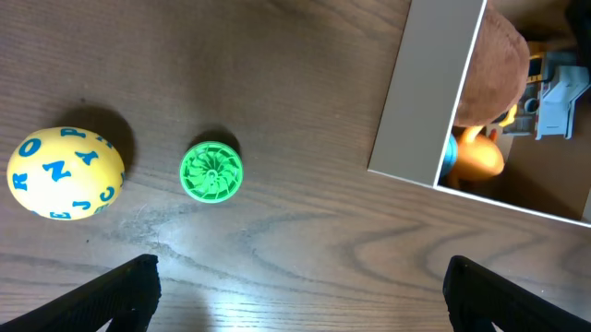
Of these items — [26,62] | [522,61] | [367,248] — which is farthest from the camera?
[367,248]

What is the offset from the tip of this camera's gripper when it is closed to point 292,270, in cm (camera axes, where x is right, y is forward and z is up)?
(-0.5, 21.0, -7.2)

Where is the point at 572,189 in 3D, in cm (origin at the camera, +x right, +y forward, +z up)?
(26.7, 28.8, -2.2)

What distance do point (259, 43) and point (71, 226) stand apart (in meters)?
0.223

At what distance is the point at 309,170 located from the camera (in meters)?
0.298

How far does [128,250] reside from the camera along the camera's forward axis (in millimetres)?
260

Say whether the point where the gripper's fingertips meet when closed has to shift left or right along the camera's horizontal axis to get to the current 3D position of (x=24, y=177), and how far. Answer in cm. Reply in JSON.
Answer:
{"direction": "left", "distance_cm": 16.6}

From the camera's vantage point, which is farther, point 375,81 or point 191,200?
point 375,81

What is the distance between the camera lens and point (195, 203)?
27.2 cm

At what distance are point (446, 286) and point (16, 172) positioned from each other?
0.788ft

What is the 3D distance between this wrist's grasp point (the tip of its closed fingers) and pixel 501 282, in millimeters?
56

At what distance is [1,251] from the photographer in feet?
0.771

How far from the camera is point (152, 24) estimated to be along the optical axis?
24.6 centimetres

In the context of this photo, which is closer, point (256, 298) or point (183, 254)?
point (183, 254)

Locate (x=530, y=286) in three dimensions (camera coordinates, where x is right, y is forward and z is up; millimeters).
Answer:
(318, 406, -164)

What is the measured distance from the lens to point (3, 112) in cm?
22.5

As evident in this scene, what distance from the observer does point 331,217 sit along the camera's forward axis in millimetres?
310

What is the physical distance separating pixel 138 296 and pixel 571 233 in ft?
1.785

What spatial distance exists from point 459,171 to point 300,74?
0.629ft

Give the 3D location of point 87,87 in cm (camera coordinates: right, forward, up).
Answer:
(-16.9, 23.8, 6.4)

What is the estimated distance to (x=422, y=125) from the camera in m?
0.243

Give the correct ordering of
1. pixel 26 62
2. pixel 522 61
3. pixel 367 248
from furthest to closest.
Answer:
pixel 367 248, pixel 522 61, pixel 26 62

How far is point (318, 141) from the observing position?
29.7 centimetres

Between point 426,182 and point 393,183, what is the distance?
0.101 meters

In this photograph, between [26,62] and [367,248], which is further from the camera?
[367,248]

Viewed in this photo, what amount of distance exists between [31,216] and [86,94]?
107mm

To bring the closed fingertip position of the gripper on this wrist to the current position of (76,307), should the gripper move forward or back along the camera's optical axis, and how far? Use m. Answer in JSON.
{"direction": "back", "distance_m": 0.033}
